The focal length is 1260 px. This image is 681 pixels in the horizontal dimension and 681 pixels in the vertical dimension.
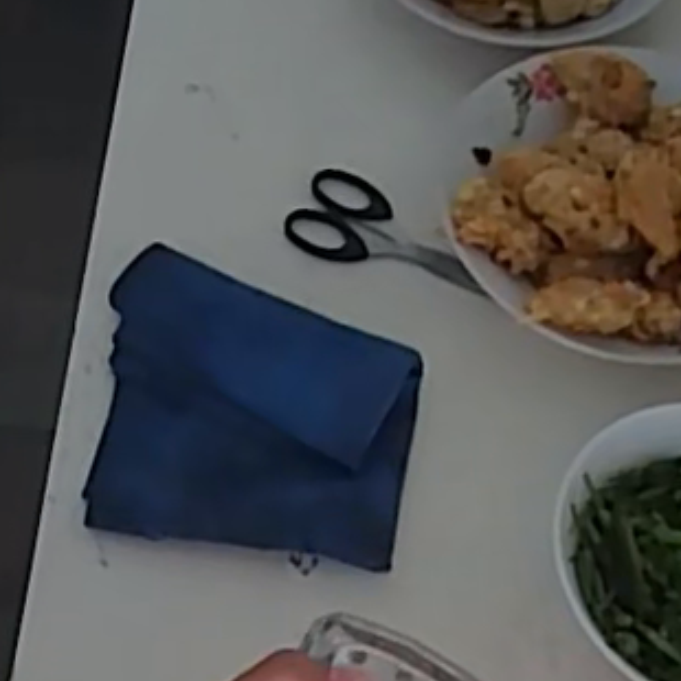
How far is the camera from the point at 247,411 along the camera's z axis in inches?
25.16

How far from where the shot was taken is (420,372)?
0.653 metres

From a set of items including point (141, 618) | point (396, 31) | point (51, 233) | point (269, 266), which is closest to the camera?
point (141, 618)

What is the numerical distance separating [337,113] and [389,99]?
3.2 cm

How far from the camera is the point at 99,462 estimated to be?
2.039 ft

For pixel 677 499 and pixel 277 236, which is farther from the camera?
pixel 277 236

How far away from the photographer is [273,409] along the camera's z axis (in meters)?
0.639

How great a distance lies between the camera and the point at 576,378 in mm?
668

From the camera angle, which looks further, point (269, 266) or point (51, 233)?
point (51, 233)

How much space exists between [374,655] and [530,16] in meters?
0.498

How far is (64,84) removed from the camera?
184.1 centimetres

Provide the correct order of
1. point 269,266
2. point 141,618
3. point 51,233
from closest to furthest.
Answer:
1. point 141,618
2. point 269,266
3. point 51,233

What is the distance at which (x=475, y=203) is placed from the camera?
0.659 meters

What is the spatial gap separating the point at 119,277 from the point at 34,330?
83.4 centimetres

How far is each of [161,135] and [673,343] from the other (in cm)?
30.9

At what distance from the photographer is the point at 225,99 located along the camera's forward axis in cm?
75.6

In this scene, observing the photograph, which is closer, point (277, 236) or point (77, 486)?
point (77, 486)

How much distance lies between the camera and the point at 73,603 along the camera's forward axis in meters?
0.590

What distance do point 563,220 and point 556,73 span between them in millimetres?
110

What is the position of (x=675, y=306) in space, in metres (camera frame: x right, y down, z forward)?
(0.165, -0.017, 0.652)

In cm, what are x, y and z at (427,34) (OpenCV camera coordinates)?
(5.1, -18.5, 76.5)

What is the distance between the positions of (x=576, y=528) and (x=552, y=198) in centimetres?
17.1

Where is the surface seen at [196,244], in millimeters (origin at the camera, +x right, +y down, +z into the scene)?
(-80, -53, 693)
